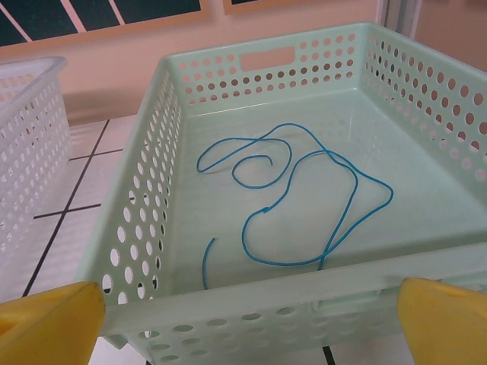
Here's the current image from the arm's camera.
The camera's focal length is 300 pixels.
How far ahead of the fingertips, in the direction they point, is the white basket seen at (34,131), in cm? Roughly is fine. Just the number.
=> 20
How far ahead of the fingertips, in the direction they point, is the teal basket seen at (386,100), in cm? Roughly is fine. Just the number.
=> 28
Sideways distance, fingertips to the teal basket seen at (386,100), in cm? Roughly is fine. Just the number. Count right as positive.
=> +16
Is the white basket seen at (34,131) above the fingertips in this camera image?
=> yes
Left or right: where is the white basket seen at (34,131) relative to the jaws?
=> left
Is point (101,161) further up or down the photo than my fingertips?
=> up
